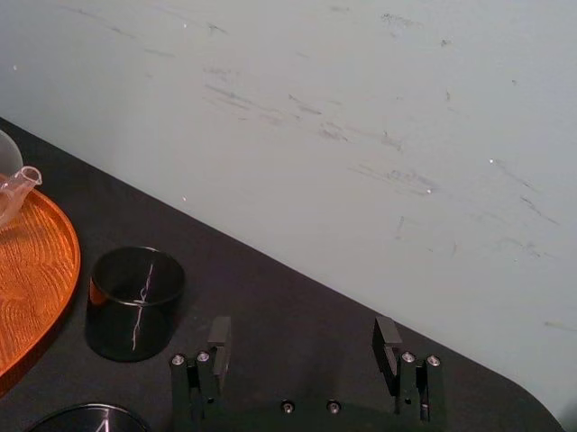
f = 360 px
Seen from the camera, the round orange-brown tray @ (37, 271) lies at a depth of 0.293 m.
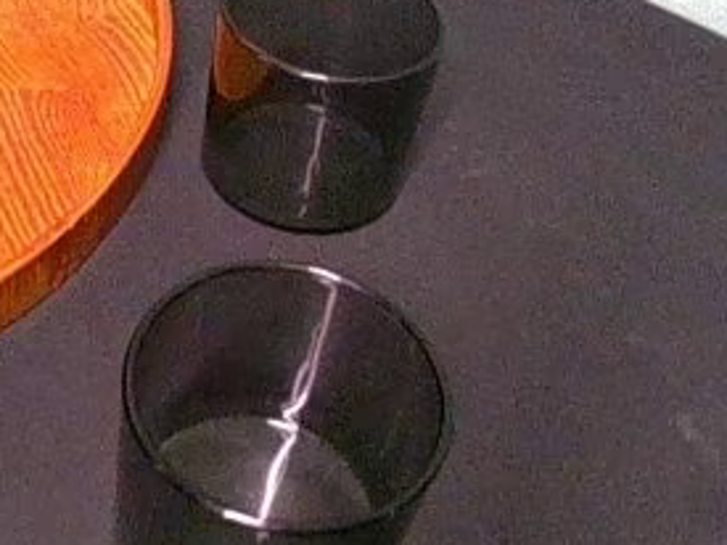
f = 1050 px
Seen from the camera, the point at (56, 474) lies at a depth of 0.242 m.
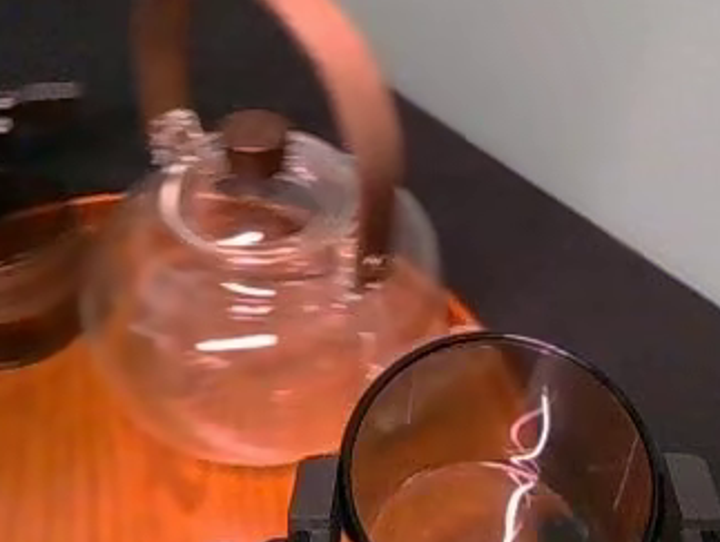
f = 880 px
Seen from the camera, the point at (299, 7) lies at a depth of 0.266 m.
